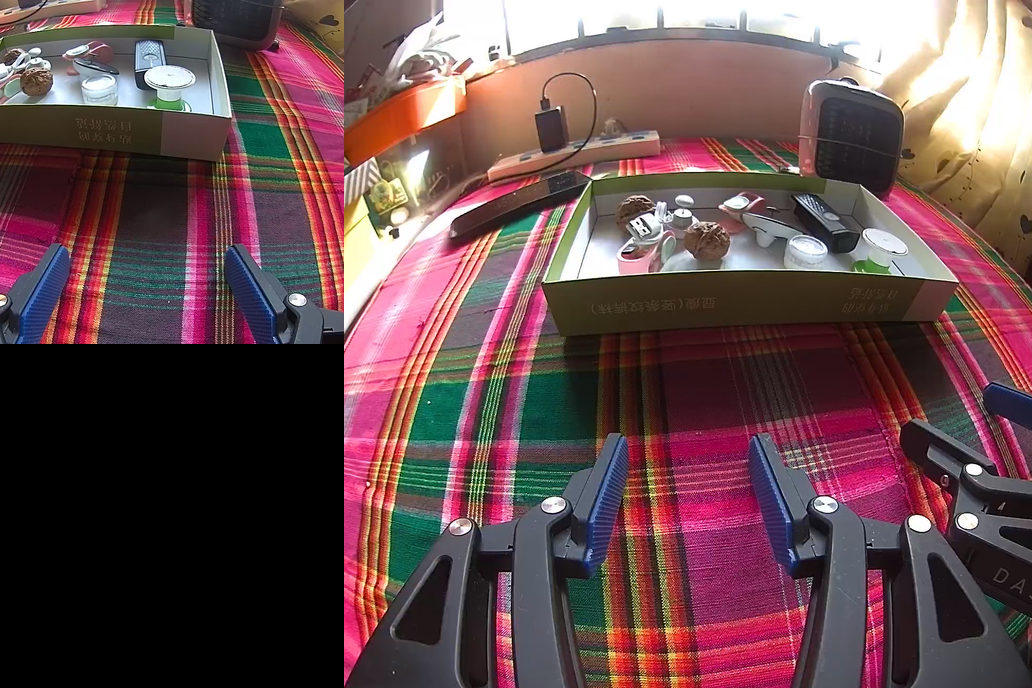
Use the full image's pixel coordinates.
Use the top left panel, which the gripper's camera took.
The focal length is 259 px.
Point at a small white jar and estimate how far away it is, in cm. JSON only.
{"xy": [99, 90], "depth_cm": 17.6}
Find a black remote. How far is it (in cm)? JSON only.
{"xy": [150, 58], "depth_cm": 19.7}
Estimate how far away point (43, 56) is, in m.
0.26
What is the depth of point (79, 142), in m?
0.16
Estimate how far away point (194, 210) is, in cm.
13.7
